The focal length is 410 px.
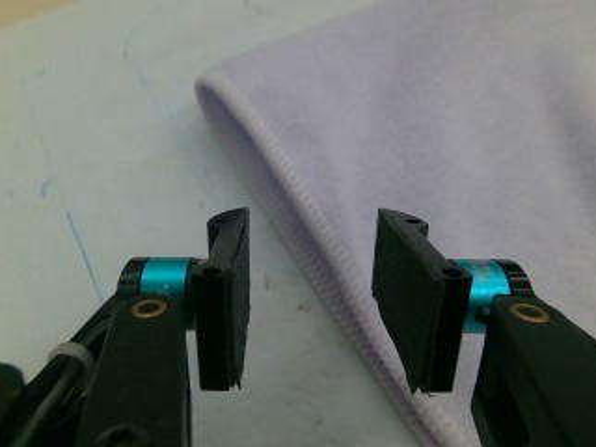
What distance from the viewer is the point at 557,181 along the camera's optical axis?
0.165 metres

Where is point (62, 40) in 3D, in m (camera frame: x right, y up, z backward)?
(-0.122, 0.095, -0.202)

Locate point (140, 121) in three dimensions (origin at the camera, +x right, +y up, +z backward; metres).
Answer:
(-0.070, 0.045, -0.176)

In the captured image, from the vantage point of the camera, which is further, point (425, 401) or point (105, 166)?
point (105, 166)

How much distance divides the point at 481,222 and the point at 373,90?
0.076m

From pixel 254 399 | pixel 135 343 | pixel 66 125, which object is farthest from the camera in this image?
pixel 66 125

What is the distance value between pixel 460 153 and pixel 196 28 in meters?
0.144

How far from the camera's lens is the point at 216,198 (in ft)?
0.519

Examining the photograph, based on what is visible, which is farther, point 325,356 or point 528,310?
point 325,356

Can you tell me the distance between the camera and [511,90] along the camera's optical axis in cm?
18.7

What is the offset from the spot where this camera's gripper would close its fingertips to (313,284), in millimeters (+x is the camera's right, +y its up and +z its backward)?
(3, -14, -29)

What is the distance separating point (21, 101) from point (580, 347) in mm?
223

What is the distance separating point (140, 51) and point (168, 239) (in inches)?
4.28

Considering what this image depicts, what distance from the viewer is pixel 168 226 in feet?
0.499

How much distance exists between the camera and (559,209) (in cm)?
15.9

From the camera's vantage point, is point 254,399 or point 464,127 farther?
point 464,127

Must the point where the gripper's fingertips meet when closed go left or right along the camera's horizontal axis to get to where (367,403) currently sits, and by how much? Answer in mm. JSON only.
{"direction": "right", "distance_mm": 19}

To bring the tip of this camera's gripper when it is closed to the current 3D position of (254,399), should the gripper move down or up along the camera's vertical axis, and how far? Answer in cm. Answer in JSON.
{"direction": "down", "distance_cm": 4.7}

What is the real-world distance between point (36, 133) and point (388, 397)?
17.9 cm

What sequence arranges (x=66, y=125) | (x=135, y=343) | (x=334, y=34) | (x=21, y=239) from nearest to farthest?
(x=135, y=343), (x=21, y=239), (x=66, y=125), (x=334, y=34)

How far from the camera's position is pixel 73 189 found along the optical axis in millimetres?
159

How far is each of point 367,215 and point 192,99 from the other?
0.314 feet

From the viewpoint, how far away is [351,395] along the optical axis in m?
0.126

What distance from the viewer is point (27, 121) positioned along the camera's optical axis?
0.176 m

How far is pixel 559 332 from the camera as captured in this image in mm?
67

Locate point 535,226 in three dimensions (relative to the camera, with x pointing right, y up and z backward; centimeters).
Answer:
(8.8, -0.1, -15.5)

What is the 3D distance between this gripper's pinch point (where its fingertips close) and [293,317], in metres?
0.034
